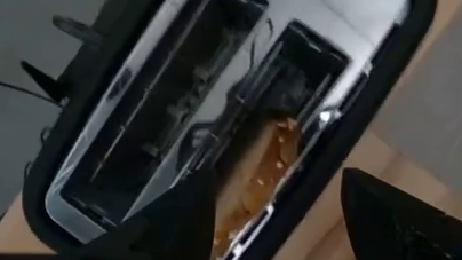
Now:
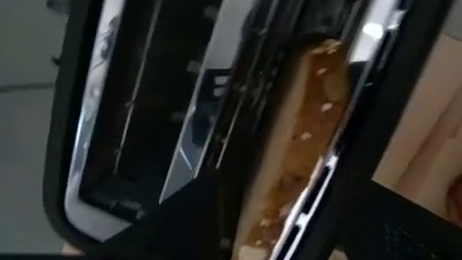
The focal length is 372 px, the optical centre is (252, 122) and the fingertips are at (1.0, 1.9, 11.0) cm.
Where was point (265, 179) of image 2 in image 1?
[219, 210]
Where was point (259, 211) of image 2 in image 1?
[215, 230]
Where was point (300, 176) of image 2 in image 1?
[248, 211]
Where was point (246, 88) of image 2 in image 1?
[218, 139]
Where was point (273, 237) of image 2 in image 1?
[218, 255]
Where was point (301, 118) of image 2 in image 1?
[259, 169]
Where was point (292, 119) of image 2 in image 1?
[252, 168]
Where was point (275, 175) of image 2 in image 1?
[232, 206]
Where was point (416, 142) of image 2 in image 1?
[322, 230]
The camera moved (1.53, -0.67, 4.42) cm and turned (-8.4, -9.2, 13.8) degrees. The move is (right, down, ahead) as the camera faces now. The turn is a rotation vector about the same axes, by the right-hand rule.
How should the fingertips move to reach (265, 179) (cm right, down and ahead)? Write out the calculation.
Match in image 1: (219, 210)
Lens distortion: small
With the camera's turn undone = (219, 210) rotated by (8.4, 9.2, -13.8) degrees = (294, 153)
Shift in x = 294 - 265 = 29 px
Pixels from centre = 294 - 252 = 42 px
Depth = (focal length × move right - pixels from centre × move ahead) / shift = (372 × 1.53 - 42 × 4.42) / 29 = (569.16 - 185.64) / 29 = 383.52 / 29 = 13.2 cm
Right of the camera = (x - centre x) × depth / focal length = (265 - 252) × 13.2 / 372 = 0.5 cm
Down from the camera = (y - centre y) × depth / focal length = (179 - 122) × 13.2 / 372 = 2.0 cm
From the fingertips = (right, down, depth) - fingertips = (0.5, 2.0, 13.2) - (1.0, 1.9, 11.0) = (-0.5, 0.1, 2.2) cm
Between the fingers? no
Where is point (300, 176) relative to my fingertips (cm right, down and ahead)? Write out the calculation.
Match in image 1: (248, 211)
Lens distortion: small
With the camera's turn undone = (248, 211) rotated by (8.4, 9.2, -13.8) degrees = (322, 147)
Shift in y = 147 - 176 = -29 px
Pixels from centre = 147 - 122 = 25 px
Depth = (focal length × move down - pixels from centre × move ahead) / shift = (372 × (-0.67) - 25 × 4.42) / (-29) = (-249.24 - 110.5) / (-29) = -359.74 / (-29) = 12.4 cm
Right of the camera = (x - centre x) × depth / focal length = (300 - 252) × 12.4 / 372 = 1.6 cm
Down from the camera = (y - centre y) × depth / focal length = (176 - 122) × 12.4 / 372 = 1.8 cm
From the fingertips = (right, down, depth) - fingertips = (1.6, 1.8, 12.4) - (1.0, 1.9, 11.0) = (0.6, -0.1, 1.4) cm
Between the fingers? maybe
